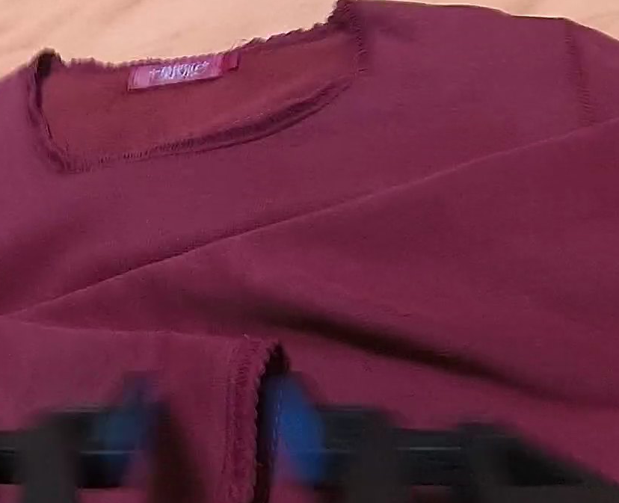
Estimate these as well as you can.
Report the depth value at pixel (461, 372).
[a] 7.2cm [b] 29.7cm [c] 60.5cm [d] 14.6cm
[d] 14.6cm
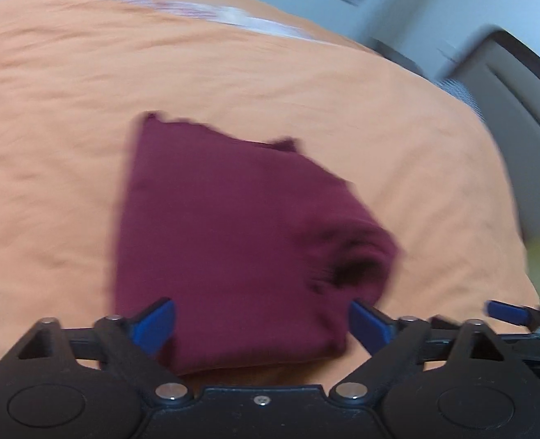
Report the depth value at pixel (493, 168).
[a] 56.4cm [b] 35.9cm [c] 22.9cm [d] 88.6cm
[a] 56.4cm
